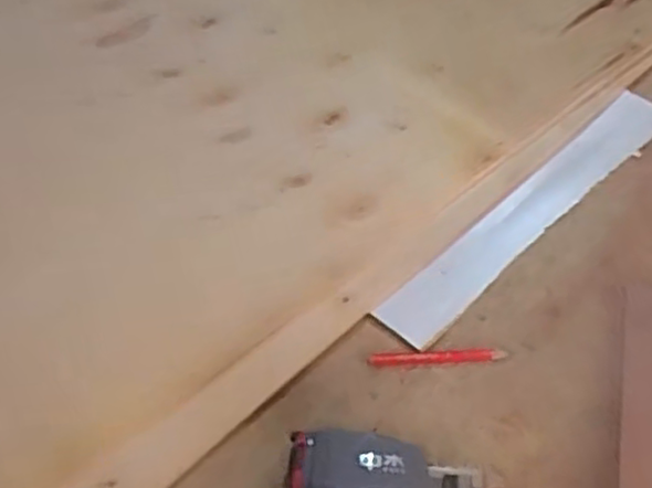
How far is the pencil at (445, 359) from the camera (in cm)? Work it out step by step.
Opposite edges: (367, 362), (506, 354)
Physical size across the line of sight ~ 12.7 cm
Size in pixels = sqrt((506 - 367)**2 + (362 - 354)**2) = 139 px
Focal length ~ 760 px
Distance from the camera = focal length * physical size / size in pixels = 760 * 12.7 / 139 = 69.4 cm
